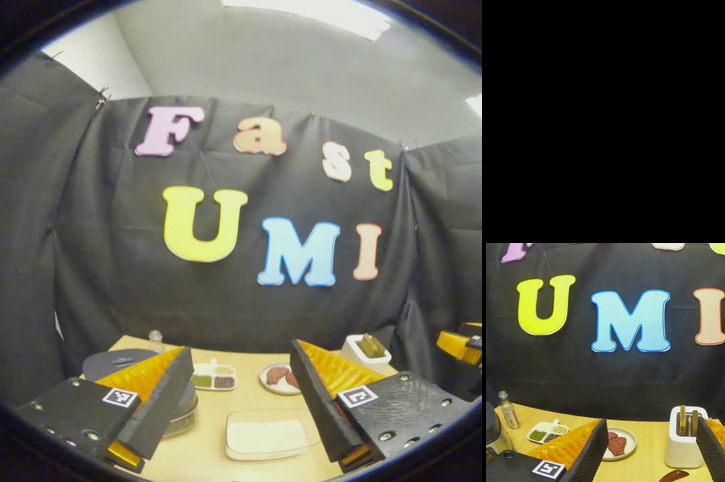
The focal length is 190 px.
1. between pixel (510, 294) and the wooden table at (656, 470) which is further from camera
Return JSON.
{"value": "pixel (510, 294)"}
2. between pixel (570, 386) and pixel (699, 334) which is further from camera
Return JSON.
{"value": "pixel (570, 386)"}
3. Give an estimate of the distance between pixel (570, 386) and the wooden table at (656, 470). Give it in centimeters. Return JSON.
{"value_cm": 57.8}
